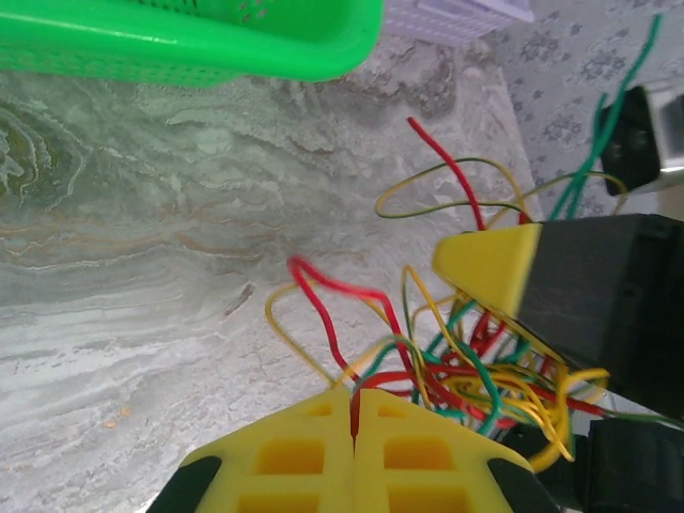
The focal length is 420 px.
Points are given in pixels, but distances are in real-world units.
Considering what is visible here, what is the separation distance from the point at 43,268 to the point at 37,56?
0.272 ft

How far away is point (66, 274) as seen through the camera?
180 mm

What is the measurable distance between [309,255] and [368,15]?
5.58 inches

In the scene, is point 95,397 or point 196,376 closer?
point 95,397

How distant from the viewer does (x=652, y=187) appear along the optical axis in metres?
0.176

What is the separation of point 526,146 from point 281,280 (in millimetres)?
504

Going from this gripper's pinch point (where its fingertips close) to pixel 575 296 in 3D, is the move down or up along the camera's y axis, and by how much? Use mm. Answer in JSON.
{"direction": "up", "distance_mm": 21}

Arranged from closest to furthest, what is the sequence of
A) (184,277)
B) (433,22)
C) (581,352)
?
1. (581,352)
2. (184,277)
3. (433,22)

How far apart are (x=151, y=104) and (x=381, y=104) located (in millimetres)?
195

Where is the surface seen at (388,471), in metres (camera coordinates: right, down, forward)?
(0.006, 0.031, 0.060)

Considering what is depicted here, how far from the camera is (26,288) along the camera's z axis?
170mm

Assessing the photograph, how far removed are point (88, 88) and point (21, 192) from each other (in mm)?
60

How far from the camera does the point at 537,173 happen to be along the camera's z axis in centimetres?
61.9

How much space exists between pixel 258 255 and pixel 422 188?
0.611ft

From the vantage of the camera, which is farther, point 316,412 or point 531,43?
point 531,43

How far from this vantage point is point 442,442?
0.069m

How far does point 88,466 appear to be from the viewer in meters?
0.175

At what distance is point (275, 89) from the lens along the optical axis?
0.907ft

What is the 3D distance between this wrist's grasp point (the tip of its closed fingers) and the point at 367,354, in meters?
0.185

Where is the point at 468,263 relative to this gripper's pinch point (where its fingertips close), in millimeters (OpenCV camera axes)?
(46, -33, 70)

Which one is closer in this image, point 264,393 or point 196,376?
point 196,376

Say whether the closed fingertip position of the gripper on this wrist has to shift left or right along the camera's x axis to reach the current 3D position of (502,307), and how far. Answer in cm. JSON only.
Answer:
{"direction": "right", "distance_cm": 5.4}

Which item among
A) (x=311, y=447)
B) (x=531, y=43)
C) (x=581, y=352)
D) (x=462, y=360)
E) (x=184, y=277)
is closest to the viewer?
(x=311, y=447)

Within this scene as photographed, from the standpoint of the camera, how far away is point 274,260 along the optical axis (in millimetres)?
255

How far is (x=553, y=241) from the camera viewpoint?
0.146 m

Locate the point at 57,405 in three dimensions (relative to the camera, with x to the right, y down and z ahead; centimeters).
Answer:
(-11.9, 6.1, 17.1)

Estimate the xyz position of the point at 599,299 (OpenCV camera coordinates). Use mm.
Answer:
(87, 15, 143)
